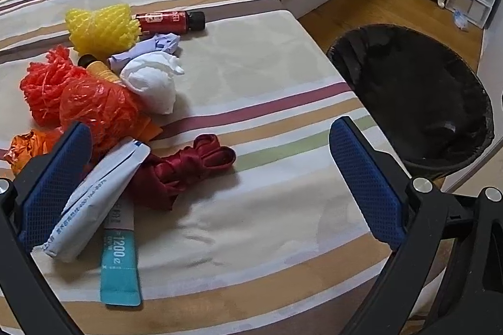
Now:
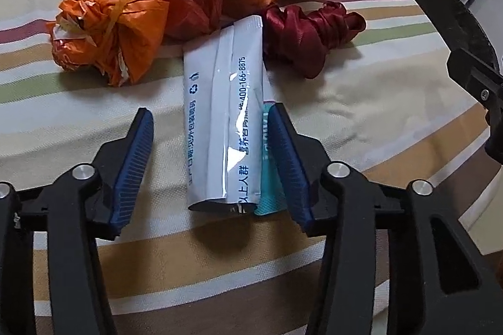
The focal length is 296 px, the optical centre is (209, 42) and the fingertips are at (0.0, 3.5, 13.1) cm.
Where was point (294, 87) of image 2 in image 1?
[157, 216]
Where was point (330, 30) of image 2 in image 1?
[187, 170]
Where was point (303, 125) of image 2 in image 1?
[156, 249]
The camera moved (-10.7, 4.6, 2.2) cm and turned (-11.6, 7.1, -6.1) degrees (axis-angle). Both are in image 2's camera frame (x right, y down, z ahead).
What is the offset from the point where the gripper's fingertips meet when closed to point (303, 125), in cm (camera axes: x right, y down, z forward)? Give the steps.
Same point in image 1: (156, 249)
Lens distortion: too large to triangulate
Estimated depth ≈ 13.6 cm
Right of the camera ≈ 4.6 cm
Down from the camera ≈ 4.1 cm
Offset = (right, down, depth) − fingertips = (4.6, 4.1, 13.6) − (0.0, 3.5, 13.1) = (4.6, 0.6, 0.5) cm
Between the fingers? maybe
